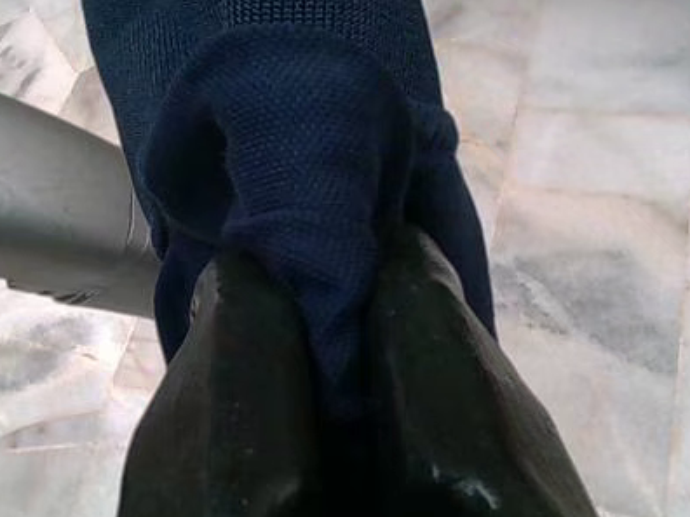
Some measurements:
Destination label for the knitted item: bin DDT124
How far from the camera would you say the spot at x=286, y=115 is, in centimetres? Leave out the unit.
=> 7.8
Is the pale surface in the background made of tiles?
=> Yes, the pale surface is tiled.
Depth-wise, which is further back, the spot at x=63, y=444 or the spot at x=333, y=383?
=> spot at x=63, y=444
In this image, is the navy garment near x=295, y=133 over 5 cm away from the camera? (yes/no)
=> yes
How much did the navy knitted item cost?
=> Can't tell from the photo.
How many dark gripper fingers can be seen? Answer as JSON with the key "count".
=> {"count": 2}
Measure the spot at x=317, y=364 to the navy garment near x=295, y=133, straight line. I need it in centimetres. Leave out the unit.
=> 2.6
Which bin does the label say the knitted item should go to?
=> The label says it should go to bin DDT124.
